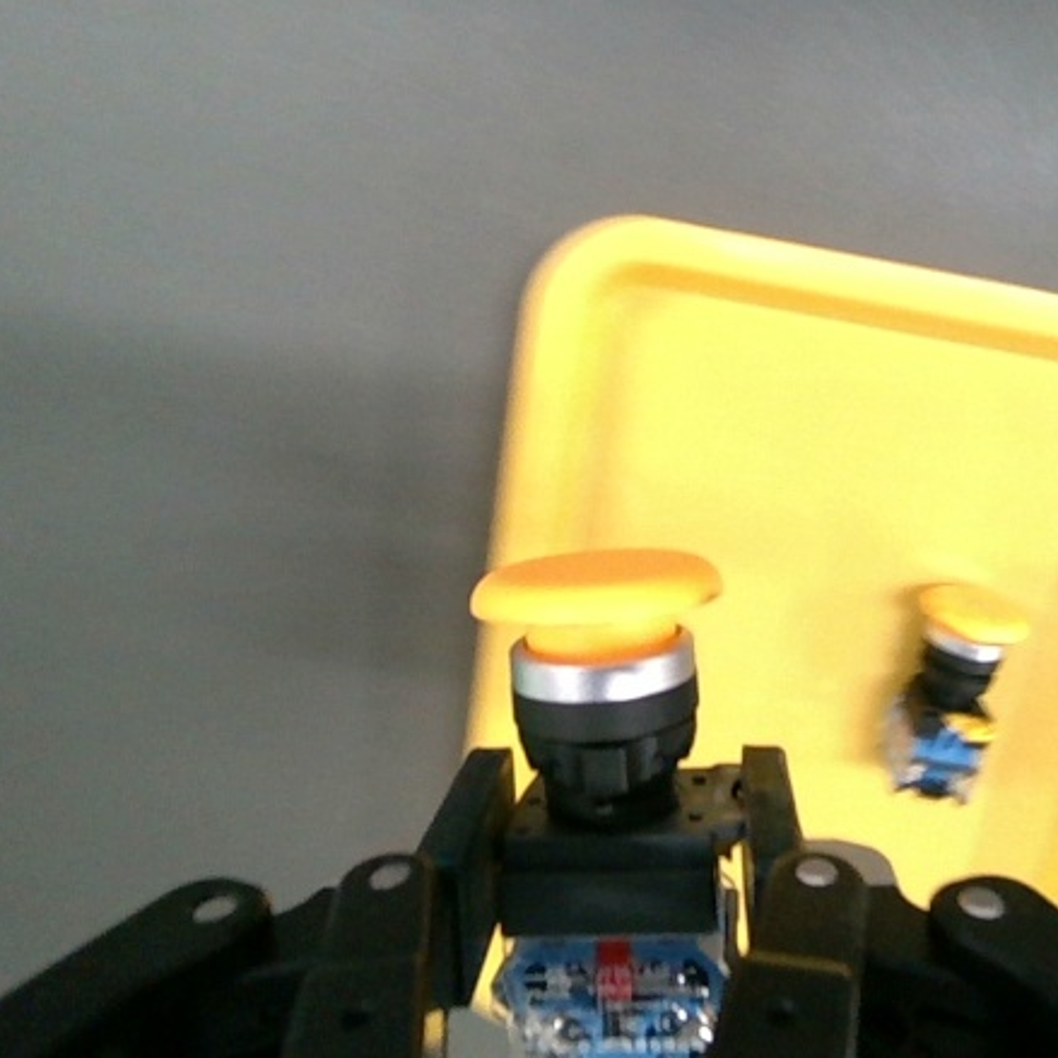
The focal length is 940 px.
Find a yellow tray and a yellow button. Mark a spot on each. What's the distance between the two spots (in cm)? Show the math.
Yellow tray: at (849, 430), depth ≈ 34.8 cm
Yellow button: at (603, 606), depth ≈ 13.6 cm
Gap across the image ≈ 8.6 cm
Depth gap = 34.8 - 13.6 = 21.2 cm
Distance = √(gap across the image² + depth gap²) = √(8.6² + 21.2²) = 22.9 cm
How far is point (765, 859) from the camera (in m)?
0.124
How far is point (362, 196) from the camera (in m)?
0.332
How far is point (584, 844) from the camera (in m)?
0.134
